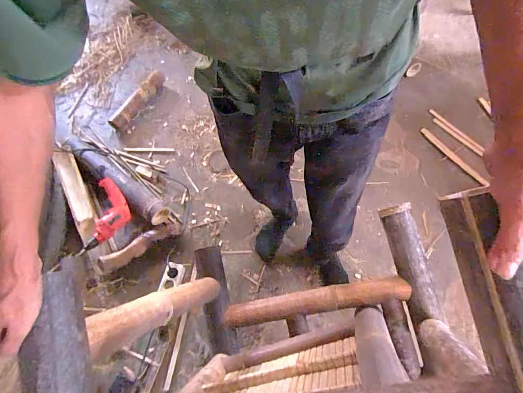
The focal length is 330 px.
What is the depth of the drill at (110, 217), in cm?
121.9
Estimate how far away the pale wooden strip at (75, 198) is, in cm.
124.5
